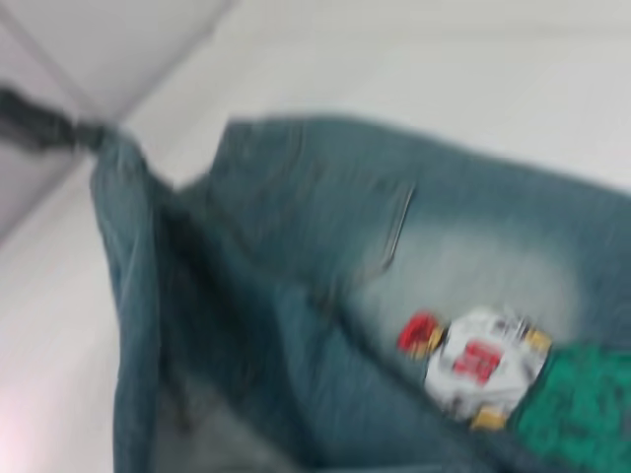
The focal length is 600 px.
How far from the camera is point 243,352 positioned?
0.395 metres

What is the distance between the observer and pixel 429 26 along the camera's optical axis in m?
0.567

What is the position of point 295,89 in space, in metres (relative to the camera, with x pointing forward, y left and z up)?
(0.634, 0.028, 0.158)

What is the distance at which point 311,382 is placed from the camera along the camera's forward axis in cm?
33.6

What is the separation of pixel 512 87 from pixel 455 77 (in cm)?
5.9

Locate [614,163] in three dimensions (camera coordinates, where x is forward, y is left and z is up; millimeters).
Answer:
(352, -171, 44)

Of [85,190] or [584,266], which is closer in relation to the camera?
[584,266]

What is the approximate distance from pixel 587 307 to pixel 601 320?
0.011 m

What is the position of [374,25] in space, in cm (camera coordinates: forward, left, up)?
(62.6, -5.4, 22.2)

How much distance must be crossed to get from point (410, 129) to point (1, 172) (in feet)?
1.924

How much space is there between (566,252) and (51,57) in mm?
714

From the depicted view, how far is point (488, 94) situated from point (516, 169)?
10.1 cm

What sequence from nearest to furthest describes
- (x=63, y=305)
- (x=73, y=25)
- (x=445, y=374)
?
1. (x=445, y=374)
2. (x=63, y=305)
3. (x=73, y=25)

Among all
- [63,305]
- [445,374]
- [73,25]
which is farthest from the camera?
[73,25]

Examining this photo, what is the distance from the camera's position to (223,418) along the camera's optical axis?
14.45 inches

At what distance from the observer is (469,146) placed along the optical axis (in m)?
0.433

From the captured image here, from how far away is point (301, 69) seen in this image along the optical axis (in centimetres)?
65.5

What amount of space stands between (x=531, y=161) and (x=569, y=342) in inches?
5.59

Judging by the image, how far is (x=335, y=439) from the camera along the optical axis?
31.2 cm

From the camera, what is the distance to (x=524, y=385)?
0.941 ft

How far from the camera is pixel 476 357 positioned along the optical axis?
30.9 cm

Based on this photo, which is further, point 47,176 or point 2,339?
point 47,176

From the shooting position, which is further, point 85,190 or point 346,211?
point 85,190
